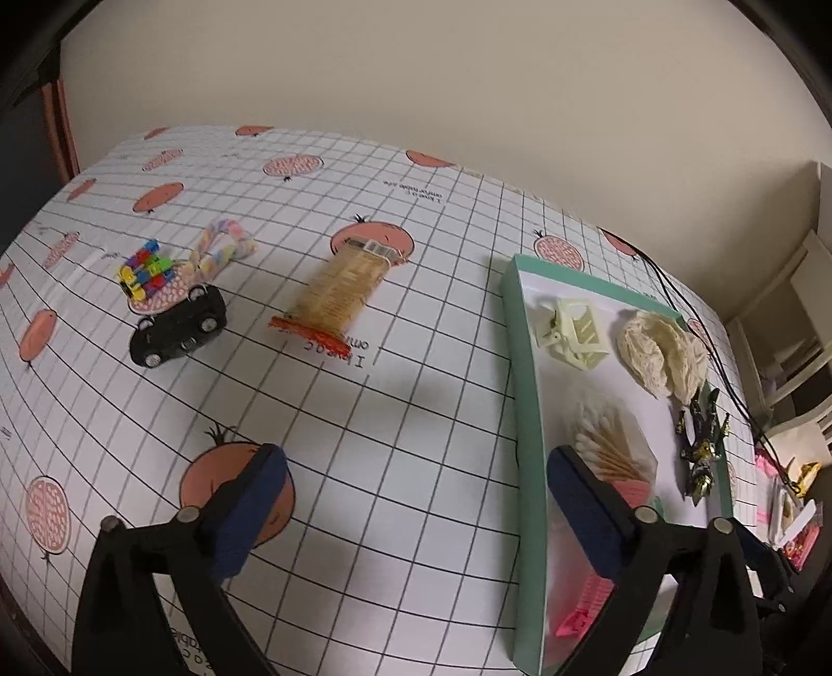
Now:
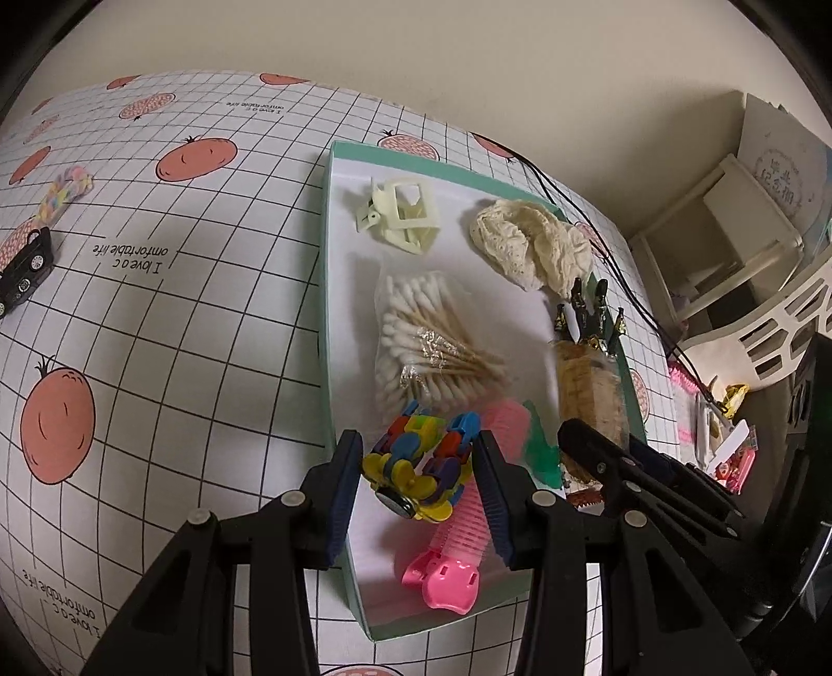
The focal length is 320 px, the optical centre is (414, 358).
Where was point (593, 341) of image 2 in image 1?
[705, 445]
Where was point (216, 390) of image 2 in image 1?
[432, 487]
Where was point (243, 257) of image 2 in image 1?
[446, 364]
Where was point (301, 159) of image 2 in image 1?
[476, 261]
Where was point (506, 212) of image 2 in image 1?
[643, 324]
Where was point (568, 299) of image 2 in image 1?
[688, 406]
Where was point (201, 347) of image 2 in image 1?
[417, 448]
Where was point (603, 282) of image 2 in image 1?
[716, 390]
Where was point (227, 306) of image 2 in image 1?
[438, 411]
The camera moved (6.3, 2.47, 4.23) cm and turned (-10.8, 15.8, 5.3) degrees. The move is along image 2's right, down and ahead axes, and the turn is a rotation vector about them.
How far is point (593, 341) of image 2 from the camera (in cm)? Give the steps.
Same point in image 1: (705, 445)
Lens distortion: too large to triangulate
Depth ≈ 20.8 cm
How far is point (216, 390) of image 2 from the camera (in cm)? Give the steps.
Same point in image 1: (432, 487)
Lens distortion: too large to triangulate
Depth ≈ 13.2 cm
